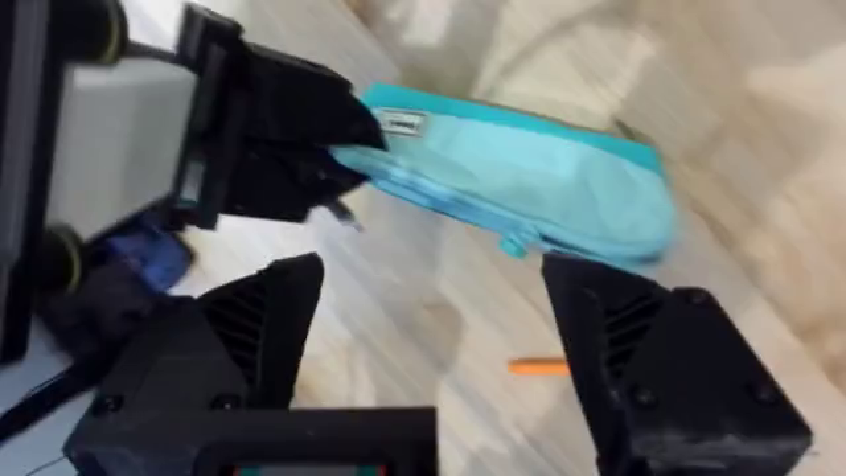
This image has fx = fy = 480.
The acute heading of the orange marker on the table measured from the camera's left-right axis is 15°.
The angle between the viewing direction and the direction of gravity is 30°.
